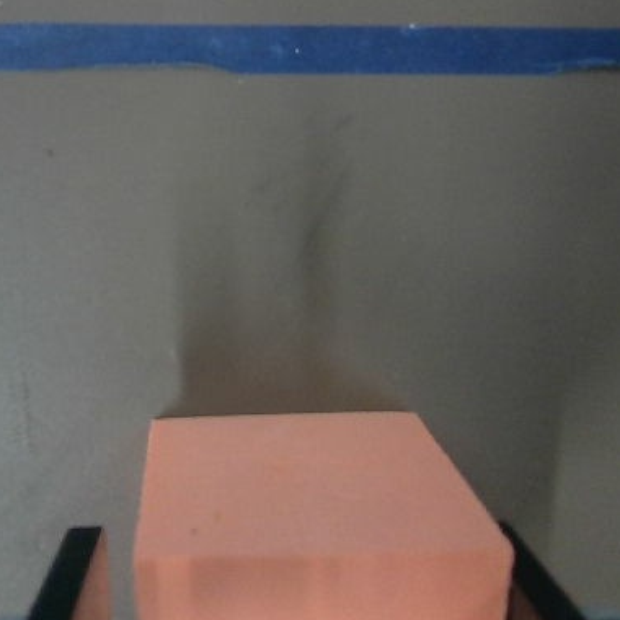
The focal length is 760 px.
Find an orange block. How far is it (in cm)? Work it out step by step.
Pixel: (323, 544)
Endpoints: (136, 542), (508, 542)
Span in the image = 508 - 136 = 372 px
Real span: about 6.1 cm
Distance = focal length * real span / span in the image = 760 * 6.1 / 372 = 12.5 cm
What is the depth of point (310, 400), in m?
0.176
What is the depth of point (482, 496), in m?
0.183
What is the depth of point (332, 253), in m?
0.169
